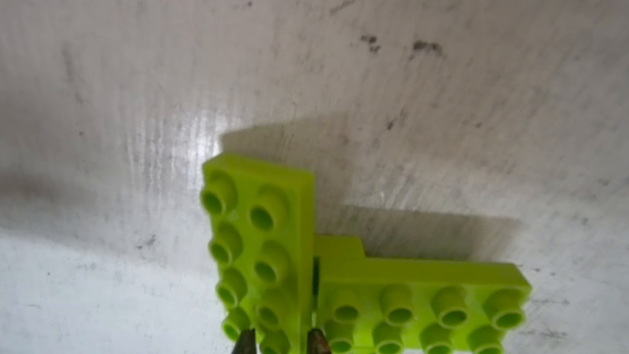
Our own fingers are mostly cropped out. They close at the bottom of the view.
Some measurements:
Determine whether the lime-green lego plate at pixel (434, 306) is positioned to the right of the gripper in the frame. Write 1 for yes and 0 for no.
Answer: 1
